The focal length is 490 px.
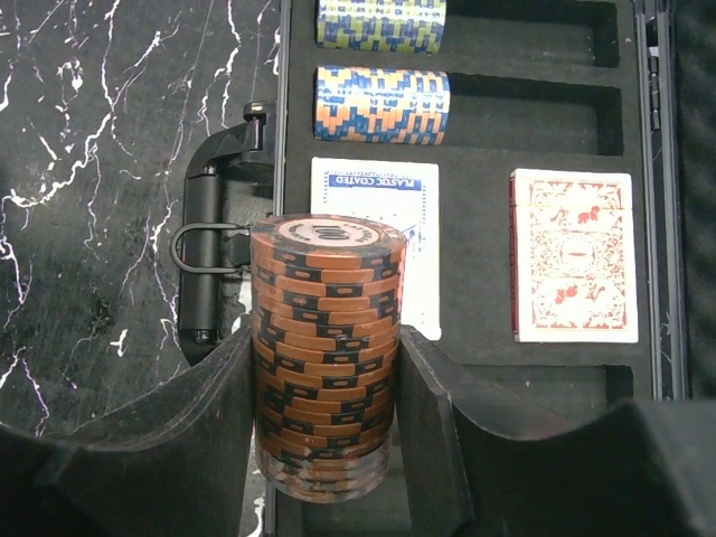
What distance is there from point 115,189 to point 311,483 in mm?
238

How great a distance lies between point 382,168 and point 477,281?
0.076 meters

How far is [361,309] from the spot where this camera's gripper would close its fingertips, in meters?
0.040

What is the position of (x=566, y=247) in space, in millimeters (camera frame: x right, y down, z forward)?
(108, -11, 258)

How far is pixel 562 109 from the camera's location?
29.6 centimetres

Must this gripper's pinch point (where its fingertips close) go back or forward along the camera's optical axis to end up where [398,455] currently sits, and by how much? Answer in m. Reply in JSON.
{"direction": "forward", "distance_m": 0.126}

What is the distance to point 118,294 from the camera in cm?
28.3

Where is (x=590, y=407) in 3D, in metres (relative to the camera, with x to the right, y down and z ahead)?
(0.131, 0.079, 0.280)

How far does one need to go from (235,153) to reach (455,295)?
0.459 feet

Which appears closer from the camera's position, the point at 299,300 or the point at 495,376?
the point at 299,300

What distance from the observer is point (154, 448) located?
60mm

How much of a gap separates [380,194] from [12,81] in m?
0.241

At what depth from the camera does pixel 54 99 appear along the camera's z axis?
0.289 metres

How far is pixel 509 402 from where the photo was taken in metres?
0.087

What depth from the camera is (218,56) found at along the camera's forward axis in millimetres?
305

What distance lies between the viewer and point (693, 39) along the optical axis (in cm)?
28.6

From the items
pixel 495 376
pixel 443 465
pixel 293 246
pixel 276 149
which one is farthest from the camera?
pixel 495 376

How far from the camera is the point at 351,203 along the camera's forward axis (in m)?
0.245

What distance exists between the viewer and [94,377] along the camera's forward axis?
0.276 m

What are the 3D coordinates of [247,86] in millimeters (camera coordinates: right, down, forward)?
(-70, -115, 305)

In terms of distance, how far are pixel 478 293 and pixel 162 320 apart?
7.18 inches

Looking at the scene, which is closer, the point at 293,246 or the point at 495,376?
the point at 293,246

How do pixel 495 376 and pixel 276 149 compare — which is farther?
pixel 495 376

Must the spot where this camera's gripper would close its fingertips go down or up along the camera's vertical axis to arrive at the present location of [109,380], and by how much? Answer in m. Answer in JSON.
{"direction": "down", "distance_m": 0.046}

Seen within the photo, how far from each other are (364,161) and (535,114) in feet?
0.384

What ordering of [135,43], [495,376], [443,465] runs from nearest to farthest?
[443,465], [495,376], [135,43]

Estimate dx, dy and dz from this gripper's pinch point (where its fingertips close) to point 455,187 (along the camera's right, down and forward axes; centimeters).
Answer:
(6.1, -6.3, 10.9)
